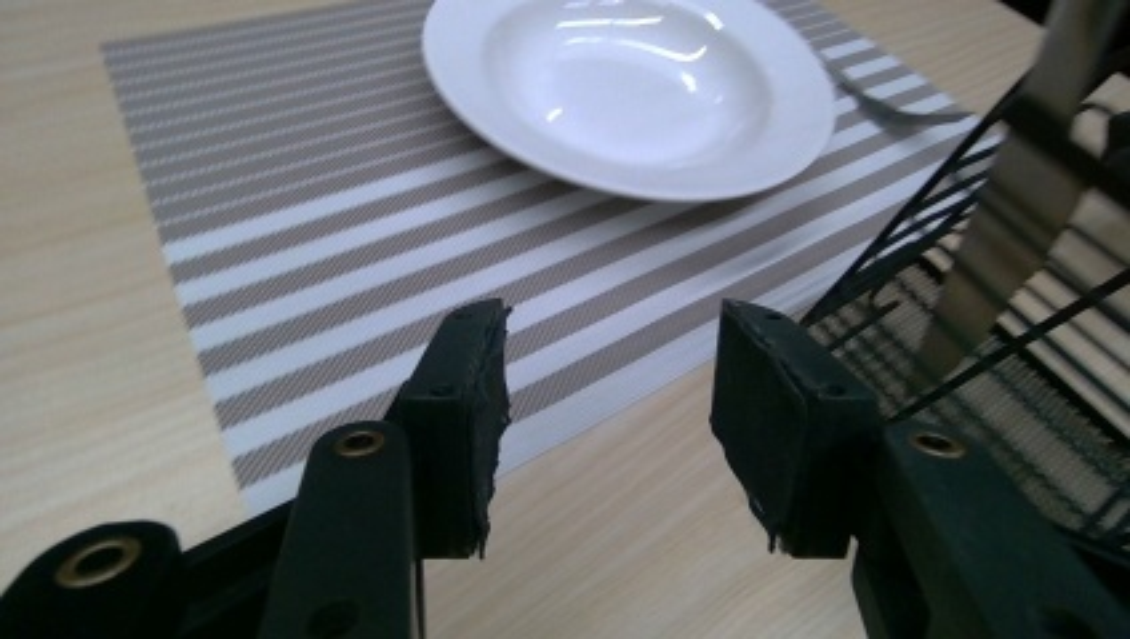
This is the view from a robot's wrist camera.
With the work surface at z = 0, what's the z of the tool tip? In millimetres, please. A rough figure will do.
102
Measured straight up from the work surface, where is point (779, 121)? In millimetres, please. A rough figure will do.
28
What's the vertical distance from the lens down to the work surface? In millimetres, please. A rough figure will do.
197
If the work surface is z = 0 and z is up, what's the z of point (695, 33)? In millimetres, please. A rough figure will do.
21
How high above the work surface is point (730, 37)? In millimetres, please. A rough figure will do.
27
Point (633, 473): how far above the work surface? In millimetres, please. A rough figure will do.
0
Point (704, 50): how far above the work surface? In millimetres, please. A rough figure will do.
17
